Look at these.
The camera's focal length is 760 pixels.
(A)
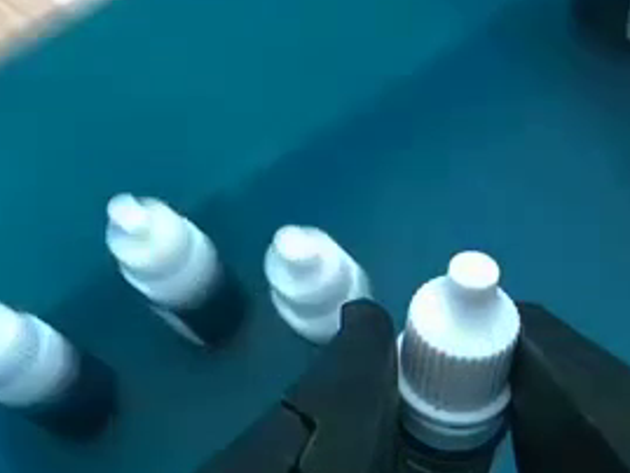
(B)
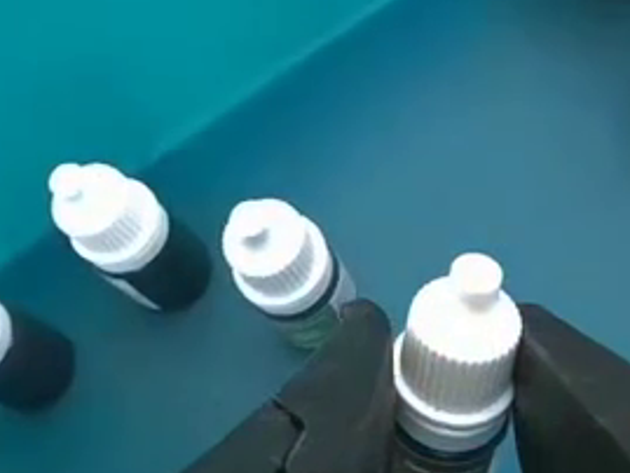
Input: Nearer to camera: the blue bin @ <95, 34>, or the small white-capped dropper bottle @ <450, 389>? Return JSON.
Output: {"value": "small white-capped dropper bottle"}
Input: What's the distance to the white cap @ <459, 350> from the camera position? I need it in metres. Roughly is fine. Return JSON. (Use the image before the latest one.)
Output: {"value_m": 0.09}
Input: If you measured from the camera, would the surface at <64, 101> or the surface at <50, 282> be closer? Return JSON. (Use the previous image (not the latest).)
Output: {"value": "surface at <64, 101>"}
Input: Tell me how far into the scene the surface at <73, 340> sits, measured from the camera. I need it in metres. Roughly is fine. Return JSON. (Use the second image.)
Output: {"value_m": 0.18}
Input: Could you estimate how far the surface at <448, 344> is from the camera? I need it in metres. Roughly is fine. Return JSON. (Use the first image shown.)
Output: {"value_m": 0.09}
